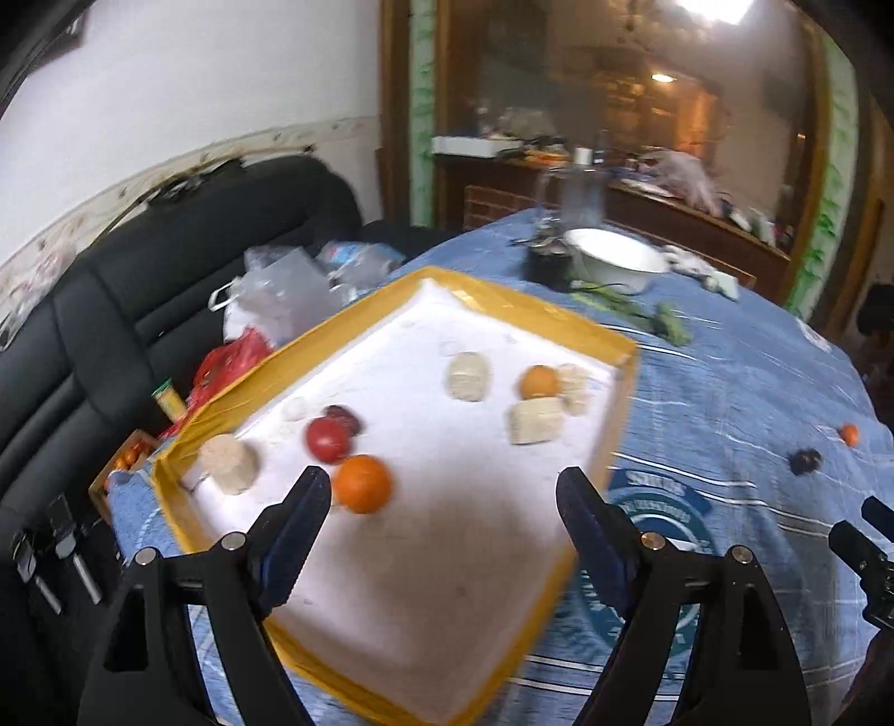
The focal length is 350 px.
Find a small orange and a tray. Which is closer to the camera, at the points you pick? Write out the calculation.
Small orange: at (361, 485), depth ≈ 18.4 cm
Tray: at (417, 603), depth ≈ 15.6 cm
Depths: 15.6 < 18.4
Answer: tray
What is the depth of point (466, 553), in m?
0.180
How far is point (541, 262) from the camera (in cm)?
38.4
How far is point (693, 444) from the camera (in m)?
0.236
